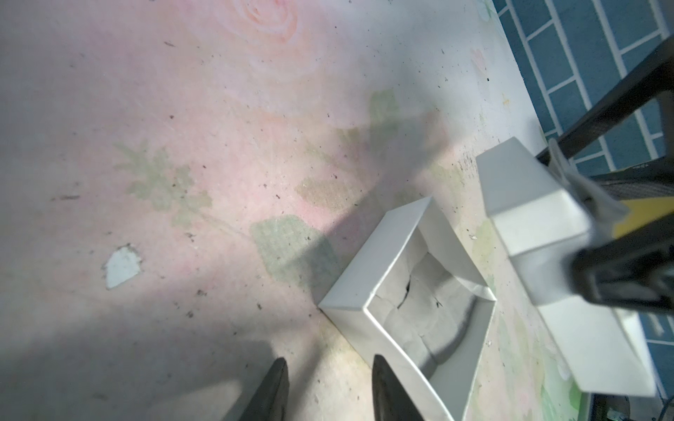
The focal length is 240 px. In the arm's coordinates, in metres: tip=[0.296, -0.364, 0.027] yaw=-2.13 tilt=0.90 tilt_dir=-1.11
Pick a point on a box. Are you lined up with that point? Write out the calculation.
Box: pixel (396, 316)
Going straight down, the gripper lands at: (316, 354)
Gap right in the image: about 0.050 m
Gap up in the image: about 0.012 m
Image right, in the arm's axes = (cos(yaw), sin(yaw)) = (cos(-2.13), sin(-2.13)) = (-0.531, -0.848)
Image up, in the arm's axes = (-sin(yaw), cos(yaw)) = (0.848, -0.531)
Move = gap right * image right + gap up * image up = 0.050 * (-0.531, -0.848) + 0.012 * (0.848, -0.531) = (-0.016, -0.049) m
Goal = tip + move = (0.296, -0.364) + (-0.016, -0.049) = (0.280, -0.413) m
Length of the move = sqrt((-0.016)^2 + (-0.049)^2) = 0.052 m
Lined up (within 0.02 m)? 0.052 >= 0.02, so no
